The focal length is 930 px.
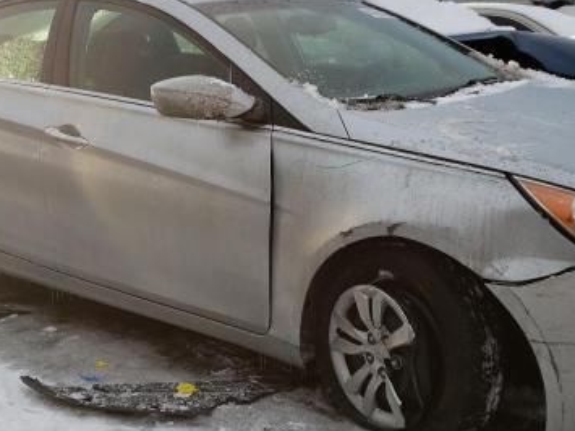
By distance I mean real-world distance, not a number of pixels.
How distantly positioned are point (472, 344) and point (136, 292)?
4.70 ft

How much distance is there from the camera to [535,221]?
101 inches

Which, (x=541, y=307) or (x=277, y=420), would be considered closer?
(x=541, y=307)

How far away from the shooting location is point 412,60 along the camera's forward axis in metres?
3.81

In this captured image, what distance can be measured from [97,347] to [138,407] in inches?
27.2

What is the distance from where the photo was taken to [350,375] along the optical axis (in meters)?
3.09

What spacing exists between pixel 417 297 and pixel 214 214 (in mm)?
822

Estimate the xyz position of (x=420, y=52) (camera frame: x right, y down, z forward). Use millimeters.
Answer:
(569, -698, 3941)

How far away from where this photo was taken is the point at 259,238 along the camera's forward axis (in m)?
3.15

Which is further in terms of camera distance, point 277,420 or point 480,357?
point 277,420

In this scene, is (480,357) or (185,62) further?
(185,62)

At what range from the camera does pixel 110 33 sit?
377 centimetres

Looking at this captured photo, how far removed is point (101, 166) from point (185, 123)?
0.44 m

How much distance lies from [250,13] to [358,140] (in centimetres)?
98

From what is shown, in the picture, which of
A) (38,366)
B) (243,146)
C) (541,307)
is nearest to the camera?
(541,307)

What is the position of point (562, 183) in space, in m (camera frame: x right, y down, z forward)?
(0.78, -0.09, 2.60)

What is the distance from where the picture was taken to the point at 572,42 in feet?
23.1

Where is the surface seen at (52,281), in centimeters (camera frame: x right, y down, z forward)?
(-99, 28, 397)

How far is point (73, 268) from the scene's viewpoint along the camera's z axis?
3.81 metres

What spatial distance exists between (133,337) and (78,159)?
34.5 inches

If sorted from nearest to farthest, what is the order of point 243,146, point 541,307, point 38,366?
point 541,307 → point 243,146 → point 38,366

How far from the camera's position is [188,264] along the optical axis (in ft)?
11.0

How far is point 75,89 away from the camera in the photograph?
380 cm
